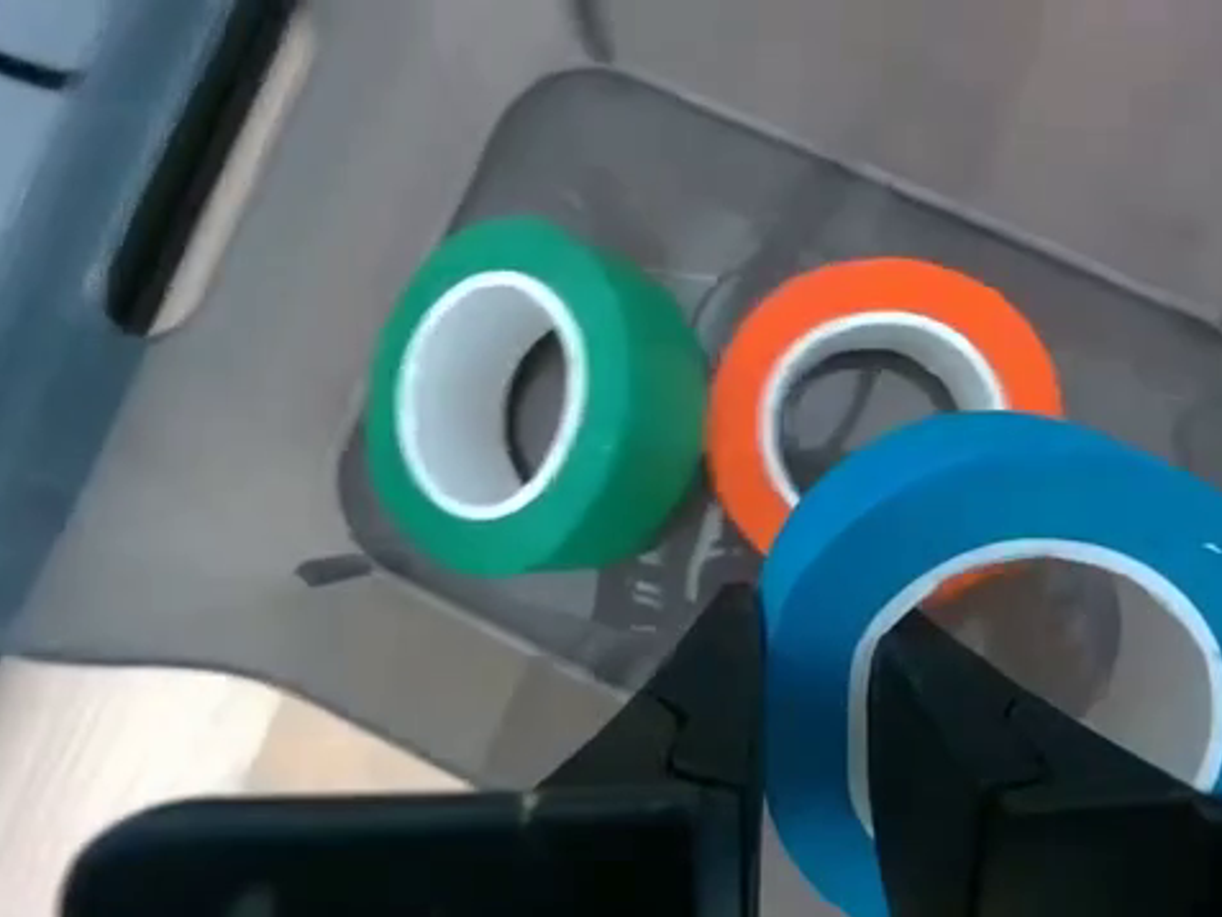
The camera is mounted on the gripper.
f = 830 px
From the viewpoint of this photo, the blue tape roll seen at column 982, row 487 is 3.6 inches away.
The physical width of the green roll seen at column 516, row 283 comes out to 2.4 inches.
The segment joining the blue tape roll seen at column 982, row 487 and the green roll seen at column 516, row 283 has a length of 3.3 inches.
